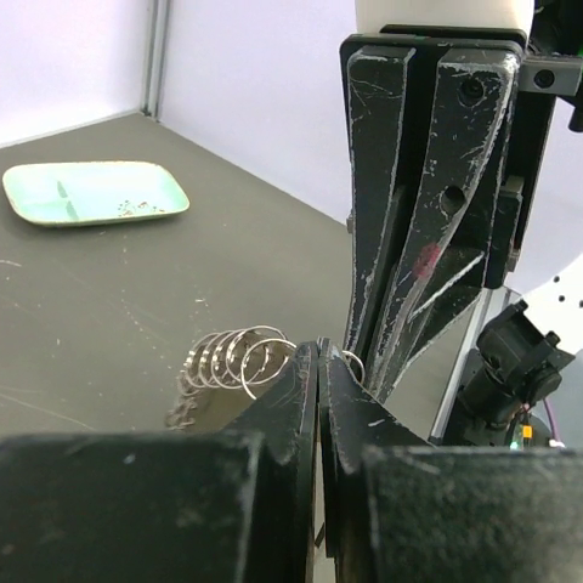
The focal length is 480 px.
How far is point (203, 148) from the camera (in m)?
0.865
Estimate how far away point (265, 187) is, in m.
0.826
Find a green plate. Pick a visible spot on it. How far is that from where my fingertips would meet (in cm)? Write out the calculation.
Where the fingertips would meet: pixel (318, 353), depth: about 14.9 cm
Green plate: pixel (71, 193), depth: about 63.1 cm
Ahead = object depth - fingertip depth = 63.1 - 14.9 = 48.2 cm
Right of the fingertips: about -32.9 cm
Down from the fingertips: about -15.1 cm
Straight-line distance = sqrt(ahead^2 + right^2 + down^2) = sqrt(48.2^2 + (-32.9)^2 + (-15.1)^2) = 60.3 cm
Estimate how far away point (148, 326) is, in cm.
52.2
